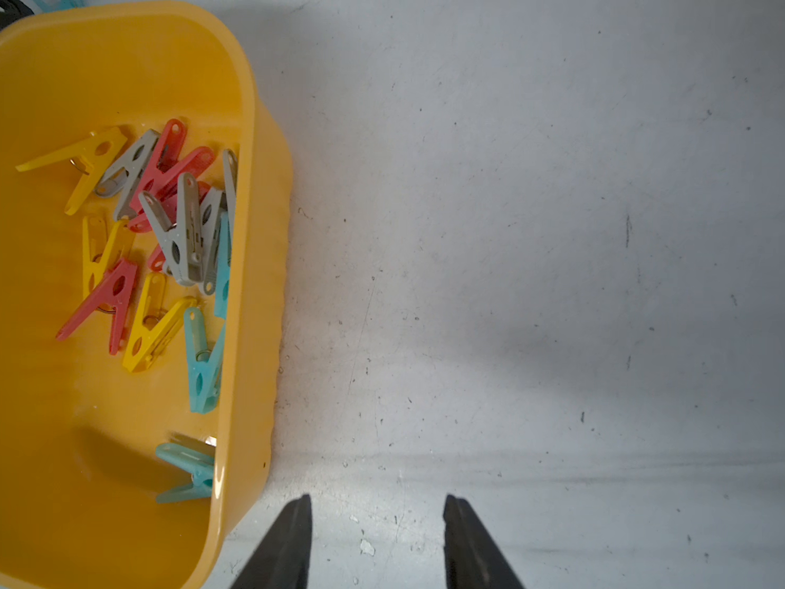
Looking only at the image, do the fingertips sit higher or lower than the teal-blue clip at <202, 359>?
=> Lower
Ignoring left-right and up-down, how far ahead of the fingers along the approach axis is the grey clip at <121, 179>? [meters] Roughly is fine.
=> Approx. 0.17m
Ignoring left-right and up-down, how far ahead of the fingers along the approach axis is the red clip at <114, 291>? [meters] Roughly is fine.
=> Approx. 0.14m
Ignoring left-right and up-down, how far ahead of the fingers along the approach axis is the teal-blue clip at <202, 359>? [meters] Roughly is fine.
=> Approx. 0.11m
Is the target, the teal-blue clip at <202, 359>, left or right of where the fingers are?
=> Left
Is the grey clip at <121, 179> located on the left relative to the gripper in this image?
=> Yes
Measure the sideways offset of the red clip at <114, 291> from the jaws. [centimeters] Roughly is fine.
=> 16cm left
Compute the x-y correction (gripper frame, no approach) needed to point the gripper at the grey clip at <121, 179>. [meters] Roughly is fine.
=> 0.17m left, then 0.06m up
